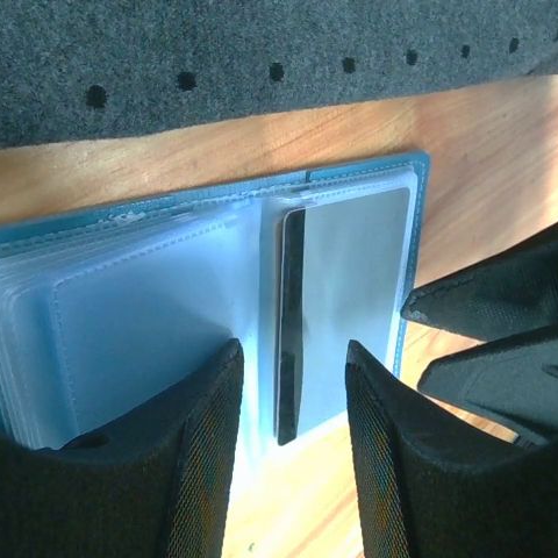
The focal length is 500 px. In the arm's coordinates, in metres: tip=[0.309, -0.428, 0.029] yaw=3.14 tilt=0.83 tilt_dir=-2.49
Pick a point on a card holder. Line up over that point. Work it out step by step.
Card holder: pixel (77, 305)
Spot straight below the gripper: (265, 332)
Gap right in the image ≈ -0.055 m
Gap up in the image ≈ 0.027 m
Image right, in the arm's axes = (cos(yaw), sin(yaw)) = (cos(3.14), sin(3.14)) = (-1.000, 0.002)
Image up, in the arm's axes = (-sin(yaw), cos(yaw)) = (-0.002, -1.000)
Move = gap right * image right + gap up * image up = -0.055 * (-1.000, 0.002) + 0.027 * (-0.002, -1.000) = (0.055, -0.027) m
New position = tip + move = (0.309, -0.428) + (0.055, -0.027) = (0.364, -0.455) m
Distance to move = sqrt(0.055^2 + (-0.027)^2) = 0.061 m
Lined up already (within 0.02 m)? 0.061 >= 0.02, so no
